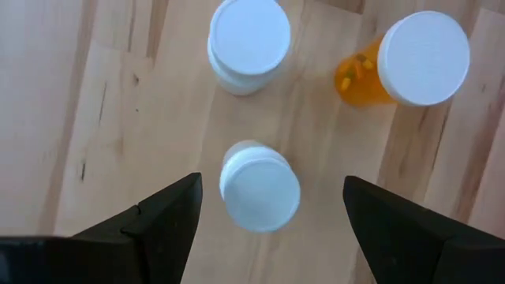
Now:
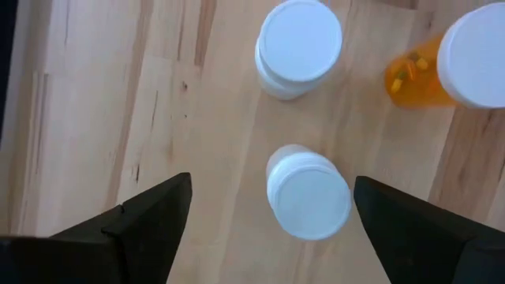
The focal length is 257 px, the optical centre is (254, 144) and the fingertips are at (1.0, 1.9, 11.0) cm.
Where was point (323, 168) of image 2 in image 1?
[274, 161]
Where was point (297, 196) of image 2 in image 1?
[248, 189]
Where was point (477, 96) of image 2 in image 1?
[412, 95]
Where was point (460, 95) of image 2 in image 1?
[397, 94]
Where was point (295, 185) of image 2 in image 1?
[248, 178]
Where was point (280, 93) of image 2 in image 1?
[234, 88]
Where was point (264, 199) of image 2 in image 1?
[218, 195]
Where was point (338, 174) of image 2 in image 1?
[289, 167]
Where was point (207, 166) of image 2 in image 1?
[159, 163]
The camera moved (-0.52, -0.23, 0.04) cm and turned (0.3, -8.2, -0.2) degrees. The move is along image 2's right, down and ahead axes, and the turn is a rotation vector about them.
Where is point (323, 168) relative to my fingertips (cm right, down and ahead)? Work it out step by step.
Same point in image 1: (274, 161)
Lens distortion: small
Corrected for the turn = (274, 161) rotated by (-0.3, 8.2, 0.2) degrees = (312, 163)
Disparity in x = 312 - 323 = -11 px
Pixels from centre = 312 - 254 = 58 px
Depth = (focal length * move right - pixels from centre * move ahead) / disparity = (257 * (-0.52) - 58 * 0.04) / (-11) = (-133.64 - 2.32) / (-11) = -135.96 / (-11) = 12.4 cm
Right of the camera = (x - centre x) * depth / focal length = (323 - 254) * 12.4 / 257 = 3.3 cm
Down from the camera = (y - centre y) * depth / focal length = (168 - 144) * 12.4 / 257 = 1.2 cm
Offset = (right, down, depth) - fingertips = (3.3, 1.2, 12.4) - (1.0, 1.9, 11.0) = (2.3, -0.7, 1.4) cm
Would closing now pinch that exact spot? no
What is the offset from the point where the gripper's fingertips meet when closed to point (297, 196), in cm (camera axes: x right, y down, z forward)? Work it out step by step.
Same point in image 1: (248, 189)
Lens distortion: small
Corrected for the turn = (248, 189) rotated by (-0.3, 8.2, 0.2) degrees = (285, 191)
Disparity in x = 285 - 297 = -12 px
Pixels from centre = 285 - 254 = 31 px
Depth = (focal length * move right - pixels from centre * move ahead) / disparity = (257 * (-0.52) - 31 * 0.04) / (-12) = (-133.64 - 1.24) / (-12) = -134.88 / (-12) = 11.2 cm
Right of the camera = (x - centre x) * depth / focal length = (297 - 254) * 11.2 / 257 = 1.9 cm
Down from the camera = (y - centre y) * depth / focal length = (196 - 144) * 11.2 / 257 = 2.3 cm
Offset = (right, down, depth) - fingertips = (1.9, 2.3, 11.2) - (1.0, 1.9, 11.0) = (0.9, 0.4, 0.2) cm
Would closing now pinch that exact spot? yes
